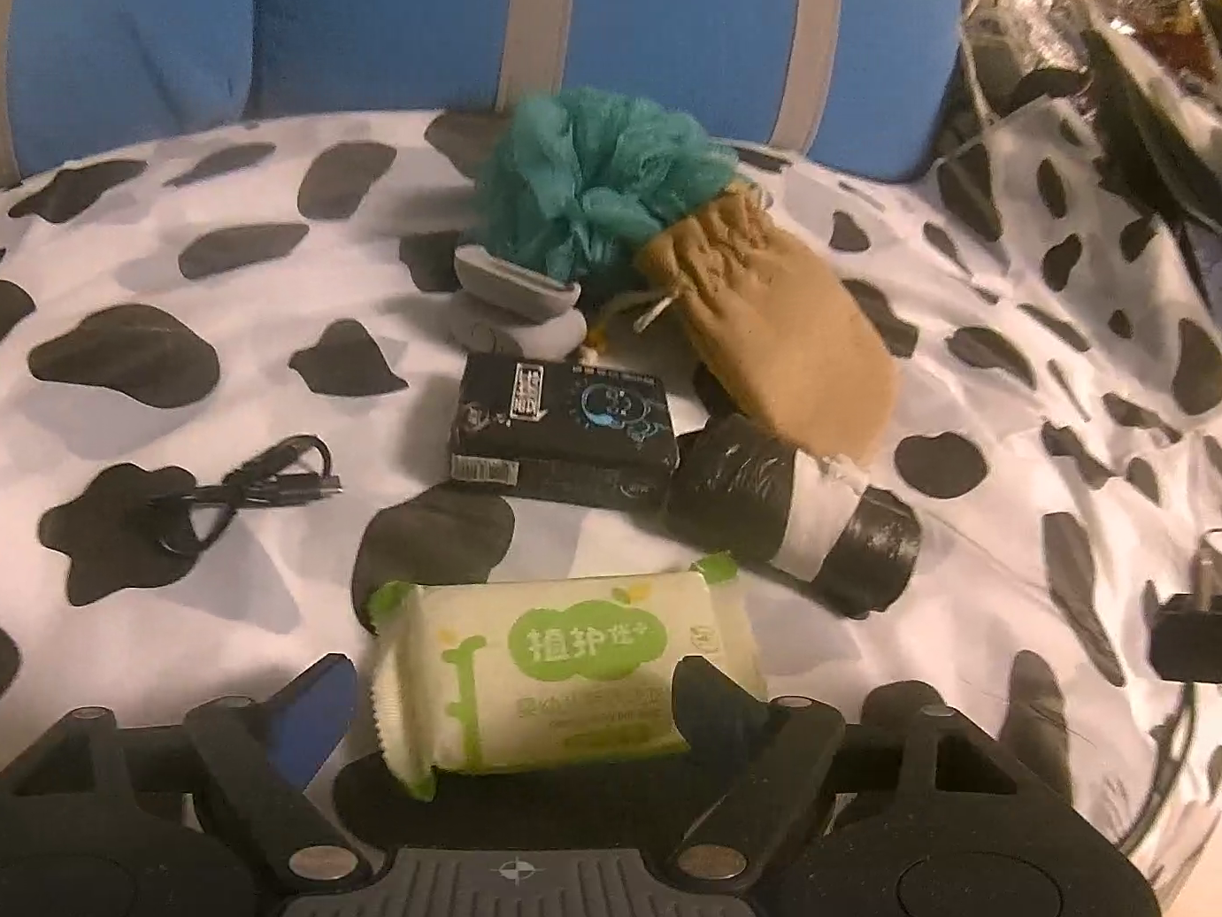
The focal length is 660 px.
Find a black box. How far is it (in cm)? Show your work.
Pixel: (557, 432)
Endpoints: (455, 418), (676, 447)
Size in pixels = √((676 − 455)² + (447 − 418)²) = 223 px
True size ≈ 7.1 cm
Distance = focal length × true size / size in pixels = 660 × 7.1 / 223 = 21.0 cm
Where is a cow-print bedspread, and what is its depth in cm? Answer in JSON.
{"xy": [46, 356], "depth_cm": 21.3}
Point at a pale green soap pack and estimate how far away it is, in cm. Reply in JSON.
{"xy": [499, 675], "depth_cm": 16.0}
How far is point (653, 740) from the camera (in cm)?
15.7
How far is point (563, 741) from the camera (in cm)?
15.4
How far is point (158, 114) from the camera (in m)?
0.331
